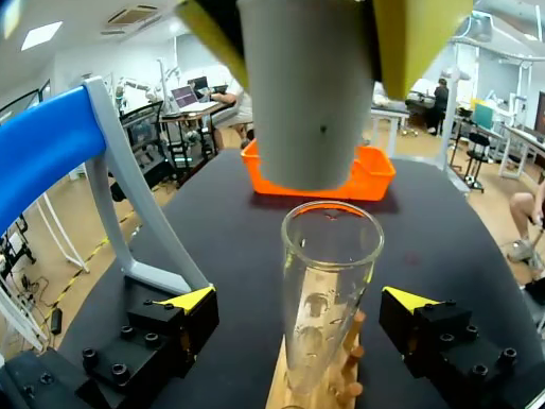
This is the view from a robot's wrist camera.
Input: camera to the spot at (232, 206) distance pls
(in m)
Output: 0.431 m
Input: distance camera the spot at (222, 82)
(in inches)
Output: 193.6 in
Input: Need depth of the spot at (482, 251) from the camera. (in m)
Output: 0.259 m
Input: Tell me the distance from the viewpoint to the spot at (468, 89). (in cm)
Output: 316.7 cm
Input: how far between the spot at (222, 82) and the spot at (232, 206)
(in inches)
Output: 218.3 in
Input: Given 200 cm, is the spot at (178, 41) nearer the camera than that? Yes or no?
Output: no
